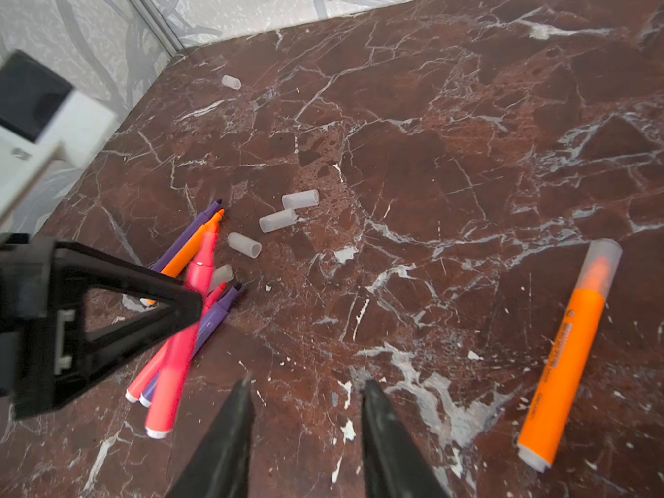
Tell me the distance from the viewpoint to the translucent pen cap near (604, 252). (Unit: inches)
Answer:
Depth: 8.2 in.
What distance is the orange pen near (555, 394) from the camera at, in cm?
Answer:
That's 18.1 cm.
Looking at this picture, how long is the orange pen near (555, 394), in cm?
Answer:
Roughly 13.5 cm at its longest.
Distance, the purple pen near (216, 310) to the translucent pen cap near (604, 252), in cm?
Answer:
My estimate is 29.2 cm.
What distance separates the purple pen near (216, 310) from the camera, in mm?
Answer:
It's about 306 mm away.
